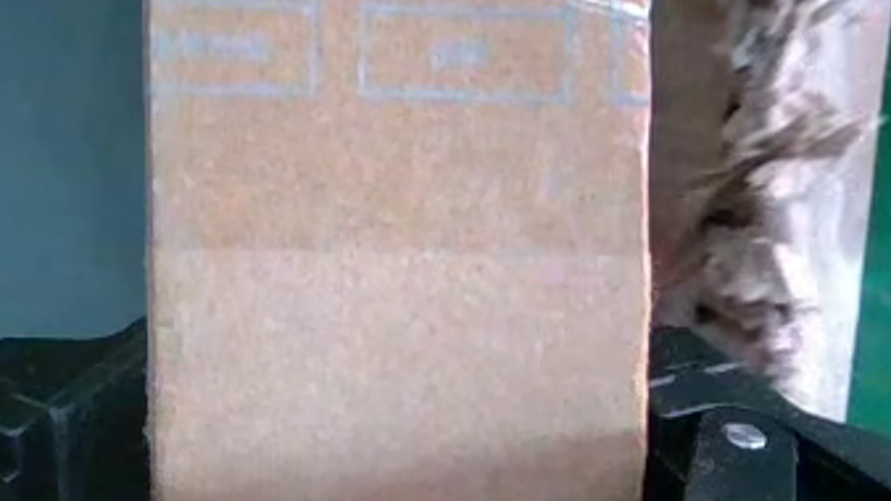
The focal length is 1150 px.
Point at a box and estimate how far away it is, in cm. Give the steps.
Location: (399, 130)
Edges: (151, 197), (641, 197)
Apparent size = 641 − 151 = 490 px
True size ≈ 5.0 cm
Distance = focal length × true size ÷ apparent size = 1150 × 5.0 ÷ 490 = 11.7 cm
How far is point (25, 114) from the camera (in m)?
0.377
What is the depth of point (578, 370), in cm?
12.0
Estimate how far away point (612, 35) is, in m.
0.118
